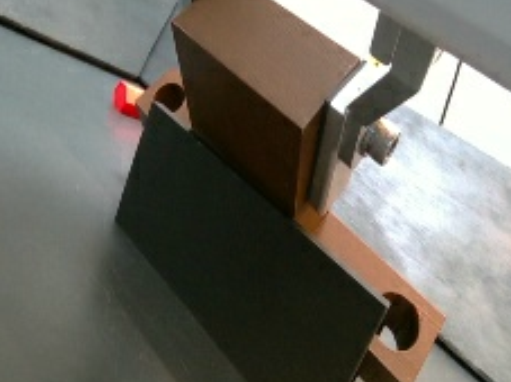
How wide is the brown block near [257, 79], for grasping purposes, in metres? about 0.061 metres
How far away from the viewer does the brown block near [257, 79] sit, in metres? about 0.115 metres
